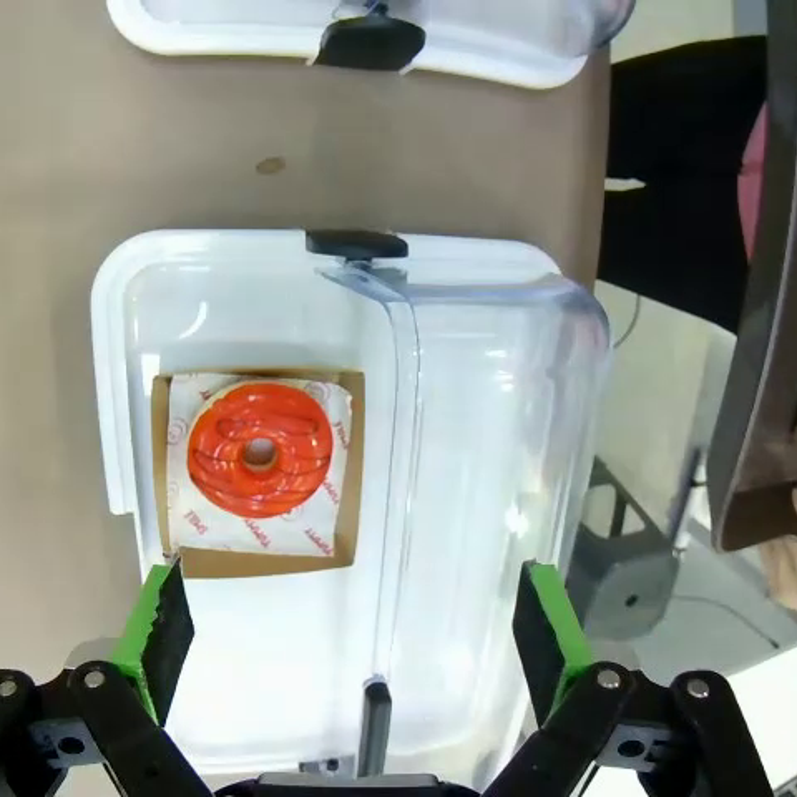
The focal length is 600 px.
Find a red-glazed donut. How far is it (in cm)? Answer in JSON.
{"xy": [259, 410], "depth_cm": 35.7}
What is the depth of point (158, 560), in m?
0.395
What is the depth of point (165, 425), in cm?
36.8
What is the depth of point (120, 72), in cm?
30.8
